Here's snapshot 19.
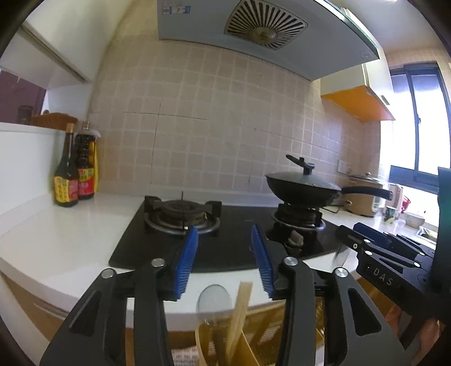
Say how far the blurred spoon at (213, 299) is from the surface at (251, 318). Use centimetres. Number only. 7.6
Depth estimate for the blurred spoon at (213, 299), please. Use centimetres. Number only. 21.1
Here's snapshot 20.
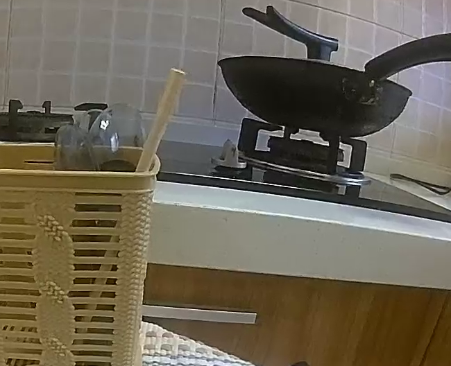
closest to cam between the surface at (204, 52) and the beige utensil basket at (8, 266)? beige utensil basket at (8, 266)
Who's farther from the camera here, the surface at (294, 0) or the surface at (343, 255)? surface at (294, 0)
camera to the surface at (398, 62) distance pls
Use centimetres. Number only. 45.3
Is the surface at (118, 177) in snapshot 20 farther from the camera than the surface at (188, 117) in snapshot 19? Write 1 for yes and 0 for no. 0
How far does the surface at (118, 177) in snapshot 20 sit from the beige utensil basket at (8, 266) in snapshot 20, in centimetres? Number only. 7.7
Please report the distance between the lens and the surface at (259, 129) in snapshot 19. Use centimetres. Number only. 79.6
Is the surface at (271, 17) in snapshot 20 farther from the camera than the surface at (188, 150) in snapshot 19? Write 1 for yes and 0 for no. 0
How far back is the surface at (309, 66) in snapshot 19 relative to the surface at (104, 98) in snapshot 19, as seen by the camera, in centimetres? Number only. 12.1
